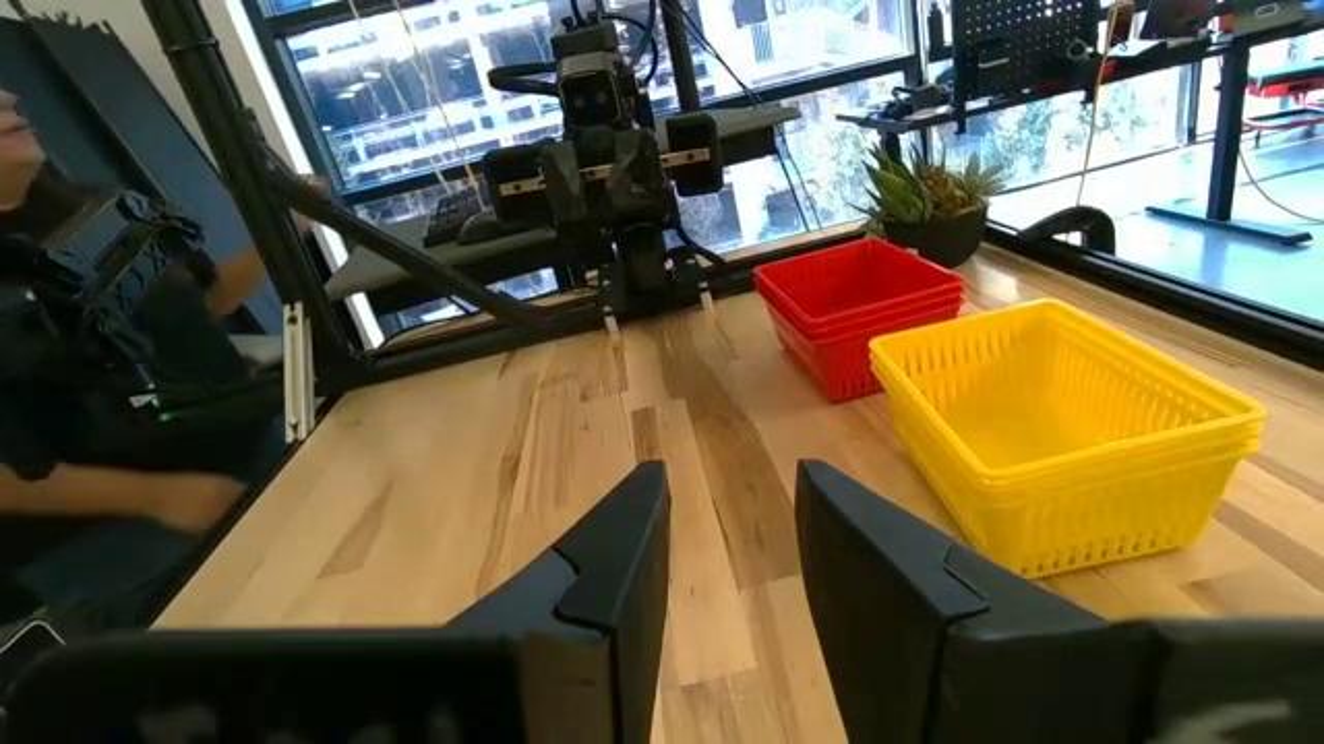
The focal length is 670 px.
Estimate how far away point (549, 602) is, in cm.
6.1
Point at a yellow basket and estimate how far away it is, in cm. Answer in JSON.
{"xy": [1037, 424], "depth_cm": 39.1}
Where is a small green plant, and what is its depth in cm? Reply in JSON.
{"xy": [921, 193], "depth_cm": 64.1}
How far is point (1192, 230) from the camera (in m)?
2.875
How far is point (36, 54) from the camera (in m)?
2.029
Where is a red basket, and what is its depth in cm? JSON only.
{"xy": [838, 286], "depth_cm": 58.8}
